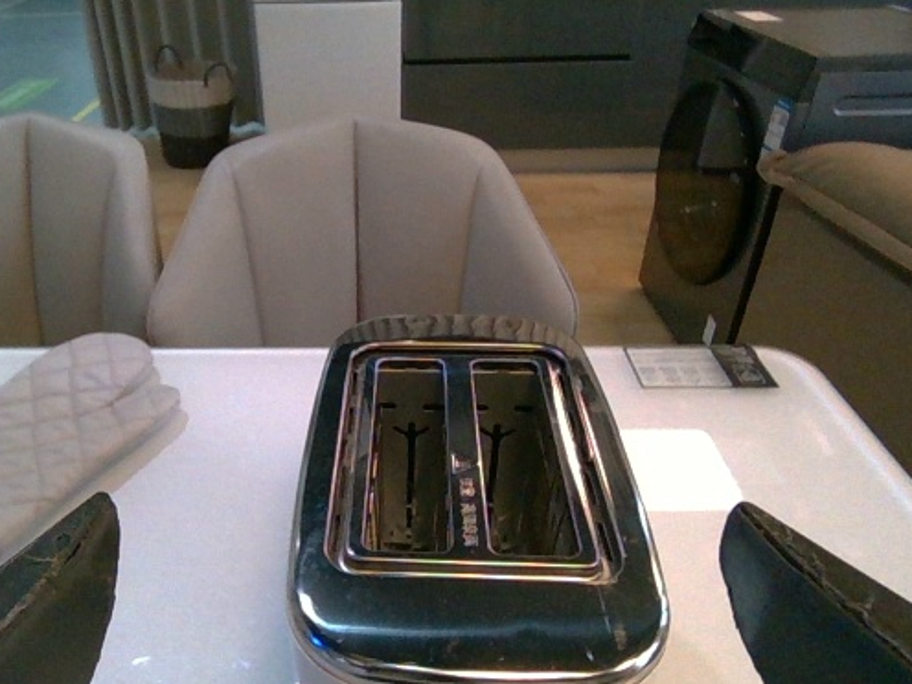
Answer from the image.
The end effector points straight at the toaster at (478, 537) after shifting 42 millimetres right and 149 millimetres down.
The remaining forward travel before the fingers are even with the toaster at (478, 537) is 153 millimetres.
